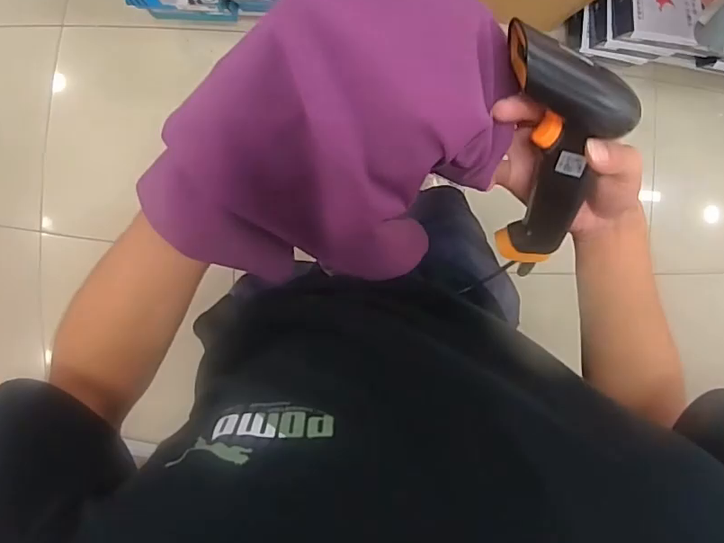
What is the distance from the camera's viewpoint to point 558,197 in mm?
352

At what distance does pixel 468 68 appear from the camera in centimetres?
26.9

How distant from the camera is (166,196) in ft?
1.085

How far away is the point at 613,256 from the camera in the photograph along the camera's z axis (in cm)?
39.7

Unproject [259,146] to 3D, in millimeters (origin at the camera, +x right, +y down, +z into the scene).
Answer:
(-58, -69, 301)

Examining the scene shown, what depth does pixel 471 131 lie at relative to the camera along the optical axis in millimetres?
278

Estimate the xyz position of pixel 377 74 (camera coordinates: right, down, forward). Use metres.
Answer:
(0.007, -0.093, 0.252)

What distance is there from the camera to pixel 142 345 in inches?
14.58

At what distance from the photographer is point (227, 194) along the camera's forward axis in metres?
0.324

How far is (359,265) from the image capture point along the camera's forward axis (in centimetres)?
40.0

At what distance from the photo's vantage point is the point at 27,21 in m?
1.164
